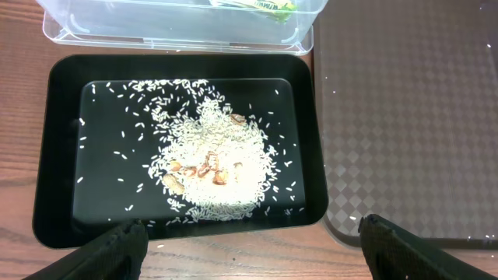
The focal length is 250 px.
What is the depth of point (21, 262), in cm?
24.2
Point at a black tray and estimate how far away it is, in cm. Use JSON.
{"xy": [75, 212], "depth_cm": 25.8}
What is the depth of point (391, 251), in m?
0.076
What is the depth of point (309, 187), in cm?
29.1
